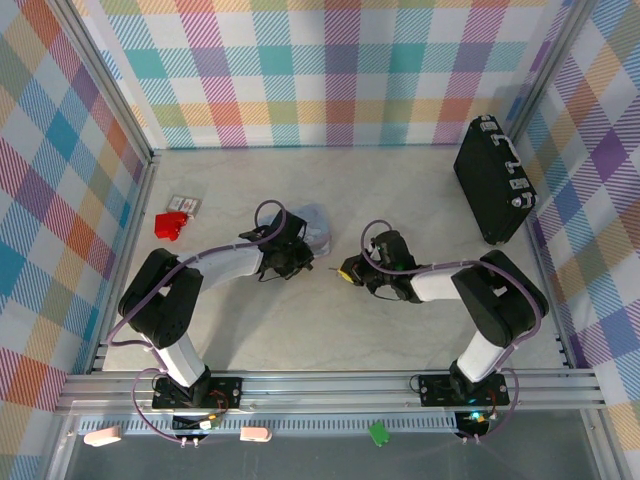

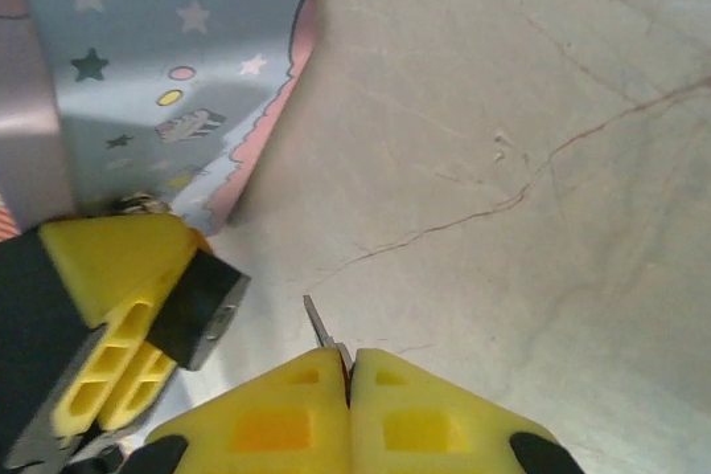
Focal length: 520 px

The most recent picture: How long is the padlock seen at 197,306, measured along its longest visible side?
0.031 metres
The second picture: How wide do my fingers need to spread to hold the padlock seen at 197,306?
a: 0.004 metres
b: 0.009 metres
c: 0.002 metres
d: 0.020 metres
d
